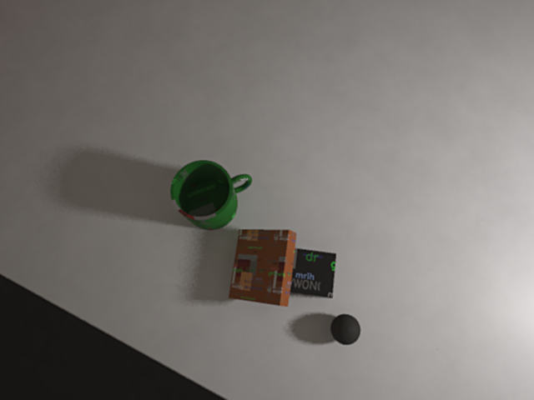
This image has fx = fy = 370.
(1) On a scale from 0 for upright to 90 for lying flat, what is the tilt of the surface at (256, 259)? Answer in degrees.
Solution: 58°
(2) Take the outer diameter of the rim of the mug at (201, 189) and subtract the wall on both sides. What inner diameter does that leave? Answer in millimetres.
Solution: 81 millimeters
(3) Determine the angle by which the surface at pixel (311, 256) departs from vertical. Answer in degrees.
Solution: 90°
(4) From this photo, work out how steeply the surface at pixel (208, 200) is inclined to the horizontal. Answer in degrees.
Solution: 0°
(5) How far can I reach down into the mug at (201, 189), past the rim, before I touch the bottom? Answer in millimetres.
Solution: 81 millimeters
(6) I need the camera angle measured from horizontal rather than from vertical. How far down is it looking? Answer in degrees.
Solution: 75°
